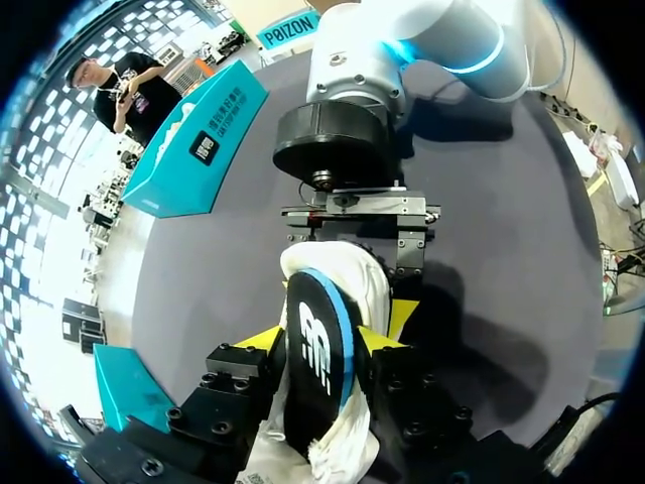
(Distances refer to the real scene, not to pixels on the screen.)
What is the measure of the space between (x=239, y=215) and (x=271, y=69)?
0.627m

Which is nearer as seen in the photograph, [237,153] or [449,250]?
[449,250]

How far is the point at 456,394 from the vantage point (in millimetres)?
135

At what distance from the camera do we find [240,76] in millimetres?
349

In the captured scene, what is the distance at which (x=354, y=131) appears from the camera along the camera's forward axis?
0.306ft

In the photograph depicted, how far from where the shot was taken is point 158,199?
0.320 m

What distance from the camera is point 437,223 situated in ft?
0.649

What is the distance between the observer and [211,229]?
34.3 cm

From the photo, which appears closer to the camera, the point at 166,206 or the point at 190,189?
the point at 190,189

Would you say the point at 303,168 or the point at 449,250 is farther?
the point at 449,250

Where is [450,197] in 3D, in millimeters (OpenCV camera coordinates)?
(144, -55, 199)

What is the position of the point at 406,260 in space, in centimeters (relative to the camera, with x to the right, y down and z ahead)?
(6.1, 1.0, 14.2)

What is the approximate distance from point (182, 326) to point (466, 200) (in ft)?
1.525

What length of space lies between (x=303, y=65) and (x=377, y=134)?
599 mm

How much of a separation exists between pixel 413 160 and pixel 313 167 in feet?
0.566

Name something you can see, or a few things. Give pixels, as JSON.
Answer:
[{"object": "black insole", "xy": [317, 364]}]

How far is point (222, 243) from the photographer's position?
0.318 metres

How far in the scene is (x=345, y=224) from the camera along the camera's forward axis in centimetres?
24.1
